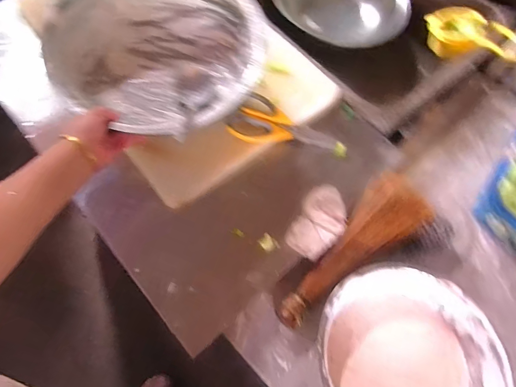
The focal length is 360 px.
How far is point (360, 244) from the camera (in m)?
0.552
